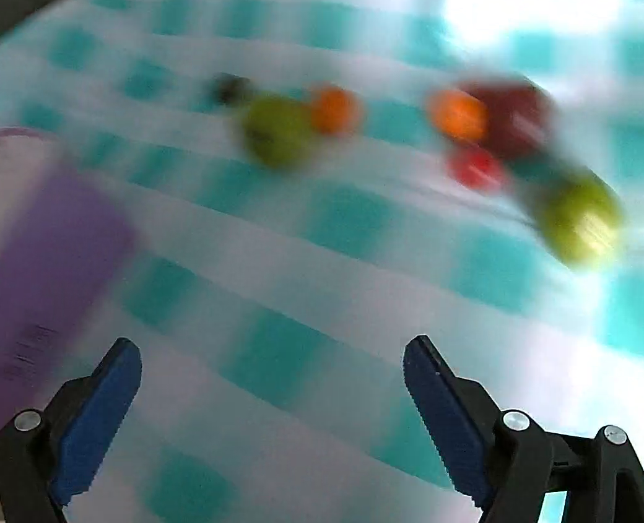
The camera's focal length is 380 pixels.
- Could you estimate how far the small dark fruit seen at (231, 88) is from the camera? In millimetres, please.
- Around 365 millimetres
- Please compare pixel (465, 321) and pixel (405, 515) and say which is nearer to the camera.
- Pixel (405, 515)
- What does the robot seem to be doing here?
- It seems to be moving its open gripper over a table with fruit-like items on it.
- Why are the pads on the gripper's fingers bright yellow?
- They aren't yellow; they're dark blue.
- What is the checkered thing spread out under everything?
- A tablecloth
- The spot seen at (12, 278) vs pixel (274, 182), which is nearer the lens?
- The spot seen at (12, 278)
